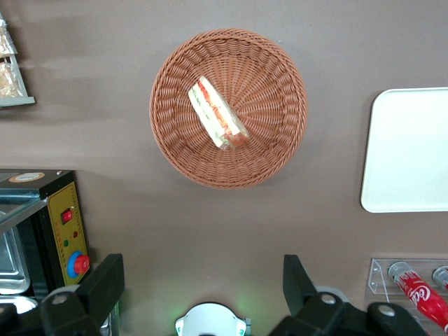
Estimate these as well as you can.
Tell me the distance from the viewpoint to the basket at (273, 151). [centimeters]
55.7 cm

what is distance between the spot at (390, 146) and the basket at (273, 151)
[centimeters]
25.1 cm

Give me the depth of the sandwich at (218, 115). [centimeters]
46.1 cm

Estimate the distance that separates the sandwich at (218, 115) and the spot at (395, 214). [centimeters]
47.4 cm

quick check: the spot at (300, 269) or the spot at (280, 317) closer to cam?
The spot at (300, 269)

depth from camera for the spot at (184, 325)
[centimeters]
67.9 cm

